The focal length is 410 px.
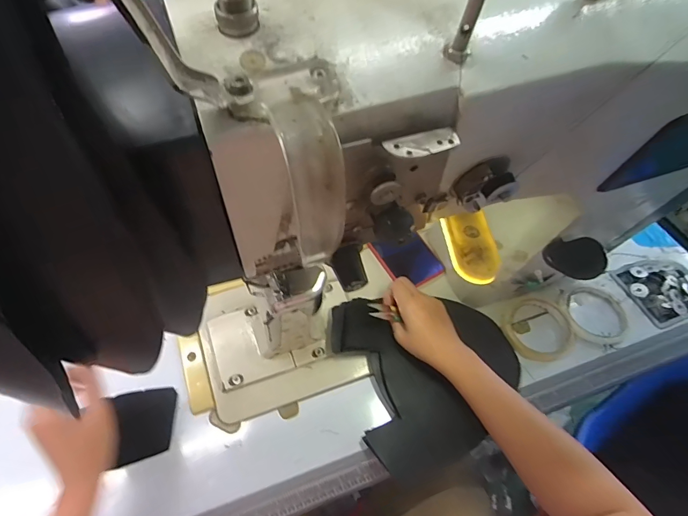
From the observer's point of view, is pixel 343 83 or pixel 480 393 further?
pixel 480 393

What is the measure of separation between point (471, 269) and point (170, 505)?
517 millimetres

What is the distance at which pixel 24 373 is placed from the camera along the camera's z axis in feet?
0.443

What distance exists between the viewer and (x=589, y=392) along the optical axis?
0.573 metres

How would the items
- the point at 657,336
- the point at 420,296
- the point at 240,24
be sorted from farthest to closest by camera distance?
the point at 657,336 → the point at 420,296 → the point at 240,24

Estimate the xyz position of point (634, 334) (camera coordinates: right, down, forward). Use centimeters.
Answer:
(40.0, 10.6, 59.8)

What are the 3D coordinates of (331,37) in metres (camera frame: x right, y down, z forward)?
(-0.006, -0.102, 0.191)

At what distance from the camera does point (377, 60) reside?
0.192 m

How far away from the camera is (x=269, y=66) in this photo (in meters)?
0.182

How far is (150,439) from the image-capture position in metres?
0.472

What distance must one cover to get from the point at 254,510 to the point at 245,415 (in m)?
0.104

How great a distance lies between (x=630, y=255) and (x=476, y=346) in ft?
0.995

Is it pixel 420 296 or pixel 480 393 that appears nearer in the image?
pixel 480 393

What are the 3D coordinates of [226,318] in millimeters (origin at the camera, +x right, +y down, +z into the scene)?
(-165, 84, 558)

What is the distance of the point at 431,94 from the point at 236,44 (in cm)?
9.3

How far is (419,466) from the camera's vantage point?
60.7cm

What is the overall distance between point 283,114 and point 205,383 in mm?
452

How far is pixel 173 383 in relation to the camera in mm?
526

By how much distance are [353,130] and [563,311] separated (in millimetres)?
531

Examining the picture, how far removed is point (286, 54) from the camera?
0.185 meters

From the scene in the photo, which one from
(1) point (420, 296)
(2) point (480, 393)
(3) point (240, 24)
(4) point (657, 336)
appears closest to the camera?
(3) point (240, 24)

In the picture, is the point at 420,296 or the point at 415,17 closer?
the point at 415,17

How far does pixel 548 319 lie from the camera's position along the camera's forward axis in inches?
23.89
